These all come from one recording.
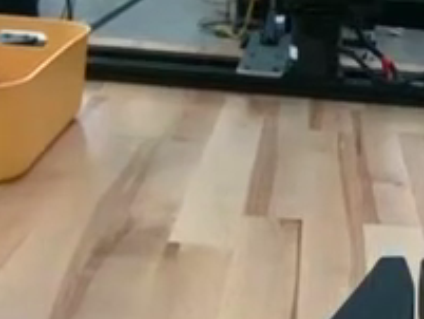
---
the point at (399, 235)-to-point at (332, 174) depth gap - 9.1cm
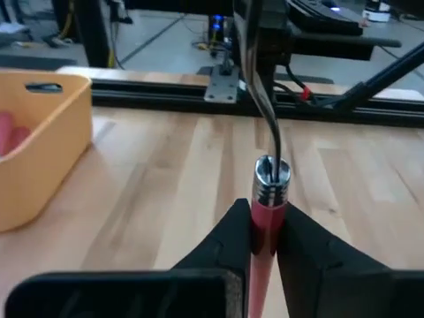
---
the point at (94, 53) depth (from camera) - 165.4cm
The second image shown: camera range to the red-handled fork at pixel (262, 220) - 8.4cm
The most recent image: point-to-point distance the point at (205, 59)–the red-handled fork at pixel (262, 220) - 356.3cm
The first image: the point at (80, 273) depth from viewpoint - 43.3cm
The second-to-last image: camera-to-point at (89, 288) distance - 41.9cm
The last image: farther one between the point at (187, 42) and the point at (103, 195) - The point at (187, 42)
